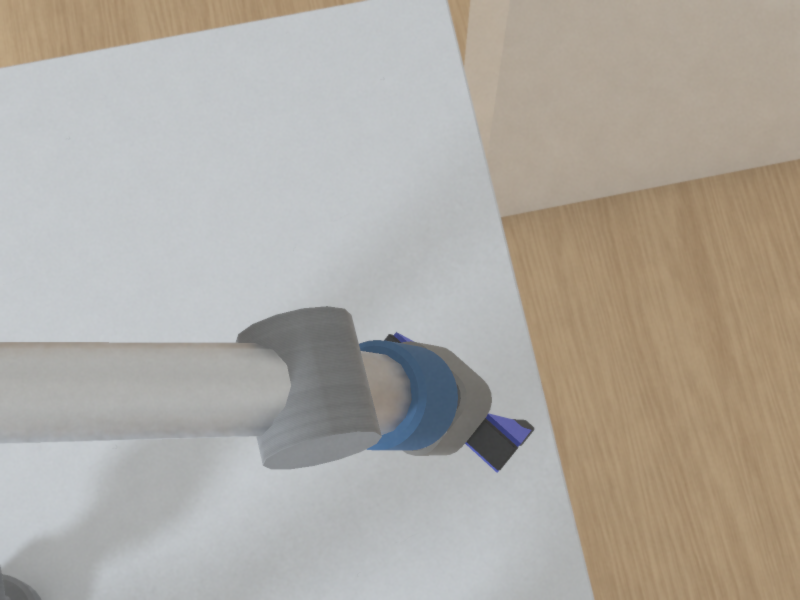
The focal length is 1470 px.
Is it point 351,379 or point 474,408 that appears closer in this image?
point 351,379

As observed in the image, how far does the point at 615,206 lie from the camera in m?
2.097

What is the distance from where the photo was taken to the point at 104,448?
1213mm

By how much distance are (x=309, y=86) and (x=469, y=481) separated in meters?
0.381

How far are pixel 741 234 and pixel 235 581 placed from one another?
44.84 inches

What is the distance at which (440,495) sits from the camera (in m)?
1.201

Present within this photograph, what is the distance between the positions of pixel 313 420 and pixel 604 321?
1468 millimetres

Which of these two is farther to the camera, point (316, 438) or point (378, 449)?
point (378, 449)

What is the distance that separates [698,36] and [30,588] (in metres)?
0.959

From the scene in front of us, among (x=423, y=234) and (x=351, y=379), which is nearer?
(x=351, y=379)

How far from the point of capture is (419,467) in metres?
1.208

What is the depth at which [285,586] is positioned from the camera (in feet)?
3.867

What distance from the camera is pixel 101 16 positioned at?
2.188 metres

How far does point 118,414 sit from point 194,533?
62.7 cm

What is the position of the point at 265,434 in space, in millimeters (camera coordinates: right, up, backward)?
(-57, -57, -622)

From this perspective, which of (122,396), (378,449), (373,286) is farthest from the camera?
(373,286)

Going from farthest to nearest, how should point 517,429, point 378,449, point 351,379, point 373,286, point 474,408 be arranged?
point 373,286 → point 517,429 → point 474,408 → point 378,449 → point 351,379

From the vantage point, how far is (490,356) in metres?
1.238

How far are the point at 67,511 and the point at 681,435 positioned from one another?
3.381 feet

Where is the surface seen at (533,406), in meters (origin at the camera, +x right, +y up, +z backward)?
(0.111, -0.088, -1.224)

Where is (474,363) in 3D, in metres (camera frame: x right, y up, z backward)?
(0.062, -0.053, -1.236)

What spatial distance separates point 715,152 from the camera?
6.629ft

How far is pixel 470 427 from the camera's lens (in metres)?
0.768
